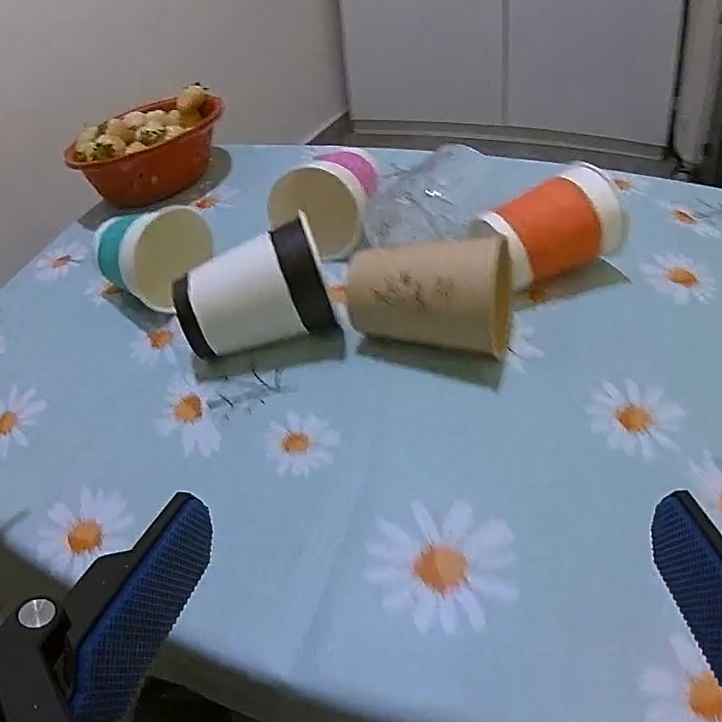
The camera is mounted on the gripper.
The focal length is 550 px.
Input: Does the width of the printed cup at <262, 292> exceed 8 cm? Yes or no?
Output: no
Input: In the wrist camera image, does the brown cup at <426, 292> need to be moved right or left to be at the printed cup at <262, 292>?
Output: left
